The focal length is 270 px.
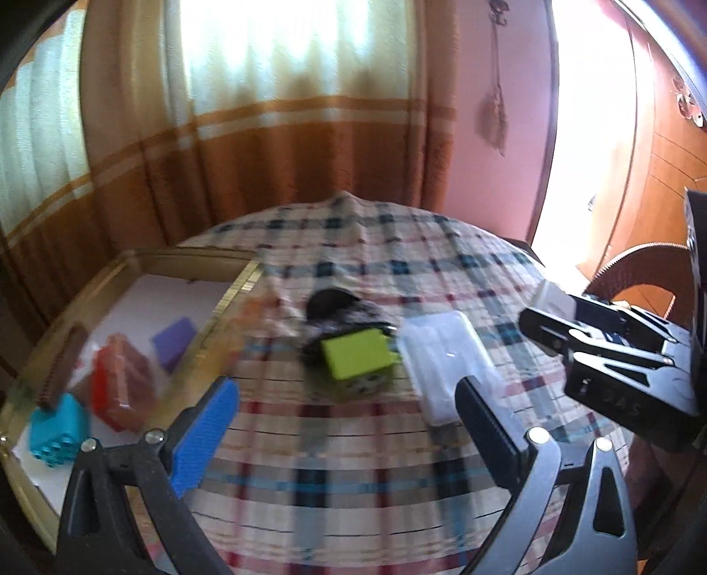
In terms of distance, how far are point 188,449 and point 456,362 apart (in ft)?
0.53

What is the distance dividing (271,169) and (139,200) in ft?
1.21

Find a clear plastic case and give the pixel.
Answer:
(446,358)

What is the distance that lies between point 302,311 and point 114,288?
0.23m

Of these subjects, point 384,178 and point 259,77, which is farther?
point 384,178

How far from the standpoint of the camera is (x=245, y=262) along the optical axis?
232 mm

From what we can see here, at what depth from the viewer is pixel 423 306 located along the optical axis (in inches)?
9.38

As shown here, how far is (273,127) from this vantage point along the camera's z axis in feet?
1.63

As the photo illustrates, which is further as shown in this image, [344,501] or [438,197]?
[438,197]

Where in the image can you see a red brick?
[103, 389]

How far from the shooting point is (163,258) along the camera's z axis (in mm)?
249

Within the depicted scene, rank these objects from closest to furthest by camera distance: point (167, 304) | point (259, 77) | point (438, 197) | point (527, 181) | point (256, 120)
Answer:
point (167, 304), point (259, 77), point (256, 120), point (438, 197), point (527, 181)

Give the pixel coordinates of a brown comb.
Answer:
(60, 371)

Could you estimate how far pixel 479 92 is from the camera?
543mm

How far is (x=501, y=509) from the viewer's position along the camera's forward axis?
0.335 feet

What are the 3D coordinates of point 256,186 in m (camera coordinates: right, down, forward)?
(-0.223, -0.290, 0.607)

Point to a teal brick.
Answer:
[58, 435]

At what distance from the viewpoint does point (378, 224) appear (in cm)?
35.2

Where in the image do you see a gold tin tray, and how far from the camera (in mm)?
(230,296), 177 mm

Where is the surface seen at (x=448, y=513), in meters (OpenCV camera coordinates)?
(0.058, 0.118, 0.109)

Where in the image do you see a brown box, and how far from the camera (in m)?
(132, 380), 0.132 m

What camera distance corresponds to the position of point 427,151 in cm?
54.3

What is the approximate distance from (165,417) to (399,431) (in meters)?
0.14
